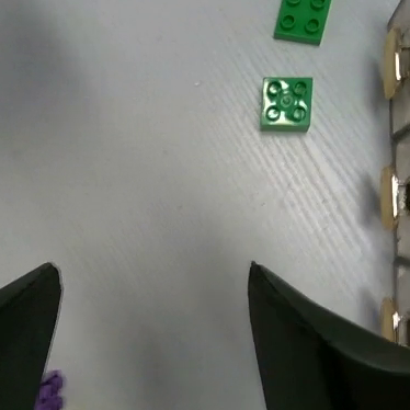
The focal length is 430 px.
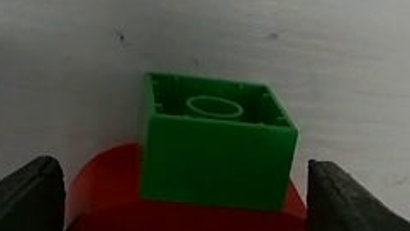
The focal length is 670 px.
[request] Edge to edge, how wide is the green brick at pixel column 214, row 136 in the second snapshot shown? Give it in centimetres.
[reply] About 3.1 cm, judging by the image.
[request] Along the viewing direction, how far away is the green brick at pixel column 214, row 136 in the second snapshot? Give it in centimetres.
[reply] I'd say 13.3 cm.
